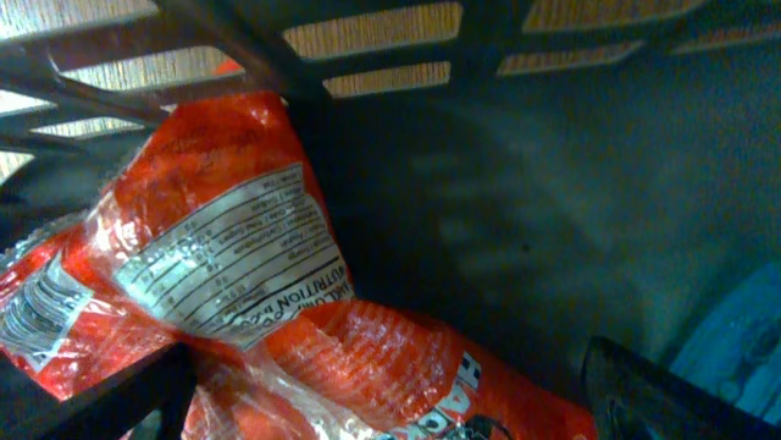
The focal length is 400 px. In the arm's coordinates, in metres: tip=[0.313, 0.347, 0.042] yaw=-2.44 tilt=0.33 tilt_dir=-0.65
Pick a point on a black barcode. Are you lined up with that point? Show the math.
Black barcode: pixel (39, 313)
Where the gripper would land: (387, 361)
Offset right in the picture ≈ -0.076 m
Offset up in the picture ≈ 0.013 m
Picture right, in the arm's axes = (cos(yaw), sin(yaw)) = (cos(-2.44), sin(-2.44)) = (-0.764, -0.645)
Picture up, in the arm's axes = (-sin(yaw), cos(yaw)) = (0.645, -0.764)
Move = offset right · picture right + offset up · picture up = -0.076 · (-0.764, -0.645) + 0.013 · (0.645, -0.764) = (0.066, 0.039) m
Goal = tip + move = (0.313, 0.347) + (0.066, 0.039) = (0.379, 0.386) m
Distance to move = √(0.066² + 0.039²) = 0.077 m
Lined up (within 0.02 m)? 0.077 ≥ 0.02, so no
